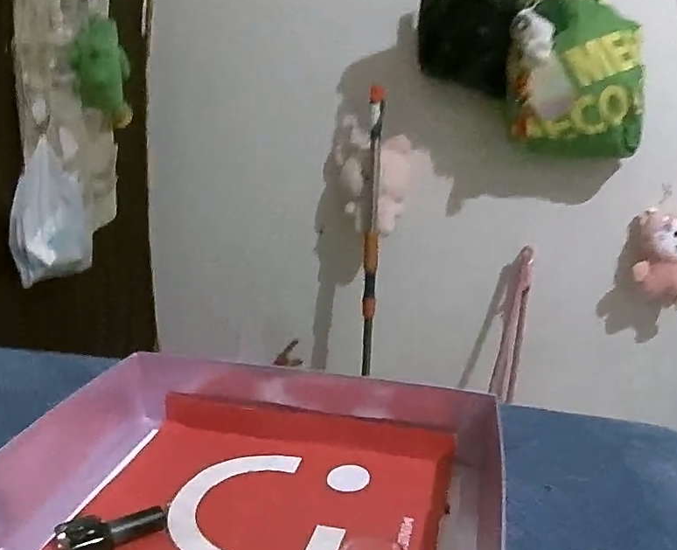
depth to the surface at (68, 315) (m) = 1.21
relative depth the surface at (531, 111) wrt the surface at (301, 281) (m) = -0.39
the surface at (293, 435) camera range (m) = 0.43
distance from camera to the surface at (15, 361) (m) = 0.60
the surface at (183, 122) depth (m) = 1.46
